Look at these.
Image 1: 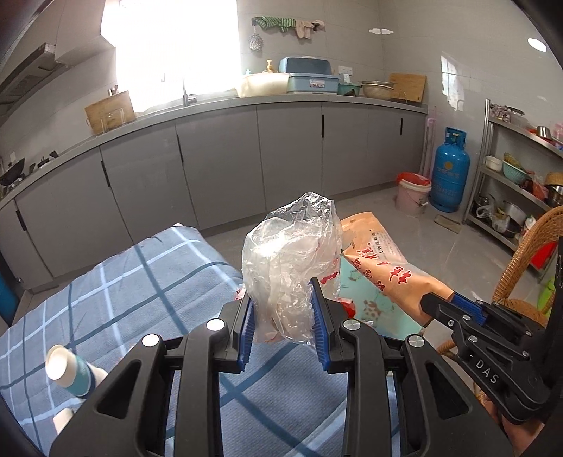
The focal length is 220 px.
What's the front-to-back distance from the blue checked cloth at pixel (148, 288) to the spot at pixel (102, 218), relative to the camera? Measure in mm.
578 mm

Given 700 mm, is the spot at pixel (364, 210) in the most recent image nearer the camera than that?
No

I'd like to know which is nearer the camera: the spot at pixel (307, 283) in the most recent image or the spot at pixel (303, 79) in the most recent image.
The spot at pixel (307, 283) in the most recent image

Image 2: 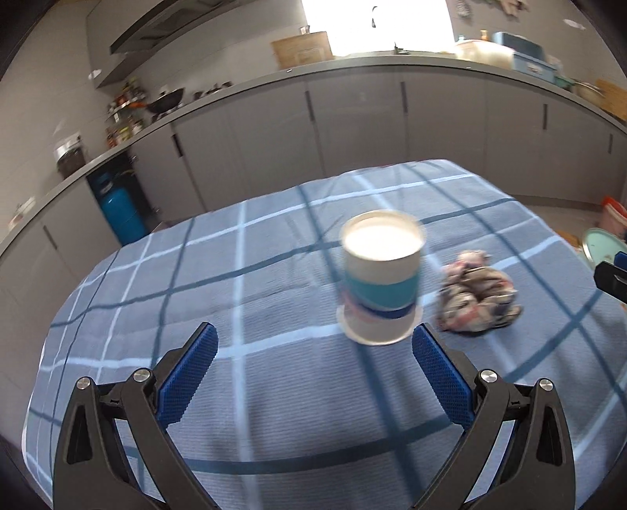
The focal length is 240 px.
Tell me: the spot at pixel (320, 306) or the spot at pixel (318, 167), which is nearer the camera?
The spot at pixel (320, 306)

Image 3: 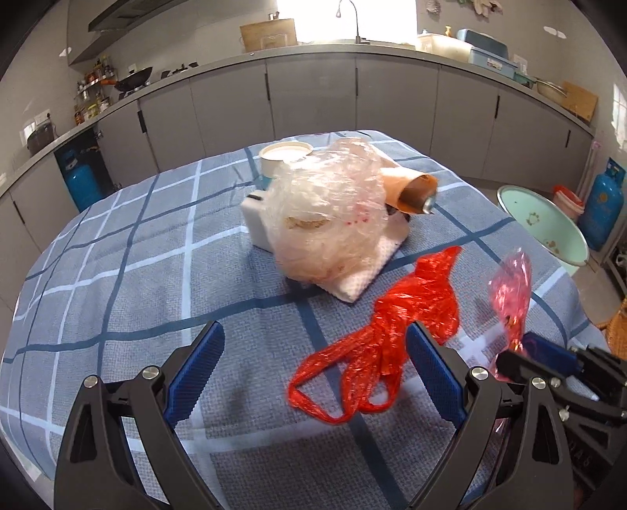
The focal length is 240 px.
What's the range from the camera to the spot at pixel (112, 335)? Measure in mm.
167 mm

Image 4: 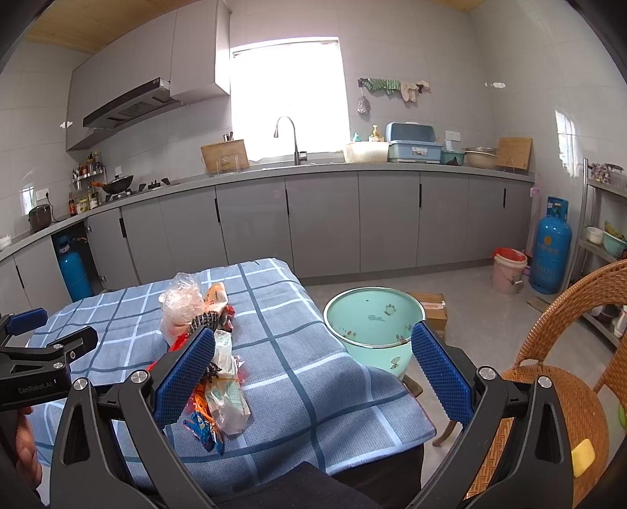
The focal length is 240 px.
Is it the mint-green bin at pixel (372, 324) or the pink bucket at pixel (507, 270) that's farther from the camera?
The pink bucket

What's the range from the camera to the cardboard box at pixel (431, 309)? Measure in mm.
968 mm

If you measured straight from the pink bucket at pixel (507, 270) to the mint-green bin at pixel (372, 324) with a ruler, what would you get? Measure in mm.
1198 mm

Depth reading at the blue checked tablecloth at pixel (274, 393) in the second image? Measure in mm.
160 mm

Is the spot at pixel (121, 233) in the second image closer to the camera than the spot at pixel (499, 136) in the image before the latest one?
No

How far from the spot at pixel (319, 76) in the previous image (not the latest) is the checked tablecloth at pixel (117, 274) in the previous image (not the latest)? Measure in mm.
1137 mm

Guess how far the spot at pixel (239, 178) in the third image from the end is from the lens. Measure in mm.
1256 mm

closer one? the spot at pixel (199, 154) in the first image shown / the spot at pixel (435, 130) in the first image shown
The spot at pixel (199, 154) in the first image shown

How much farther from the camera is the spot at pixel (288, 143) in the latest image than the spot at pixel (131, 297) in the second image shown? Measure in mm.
1474 mm

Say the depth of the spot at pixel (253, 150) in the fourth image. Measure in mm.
1755 mm

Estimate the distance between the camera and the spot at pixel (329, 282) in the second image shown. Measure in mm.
232 mm

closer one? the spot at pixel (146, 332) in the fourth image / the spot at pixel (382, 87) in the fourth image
The spot at pixel (146, 332) in the fourth image

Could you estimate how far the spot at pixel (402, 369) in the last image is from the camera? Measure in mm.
441 mm

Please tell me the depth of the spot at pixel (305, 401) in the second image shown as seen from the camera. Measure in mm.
151 mm

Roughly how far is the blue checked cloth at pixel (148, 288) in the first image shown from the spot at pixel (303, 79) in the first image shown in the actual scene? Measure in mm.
1462 mm

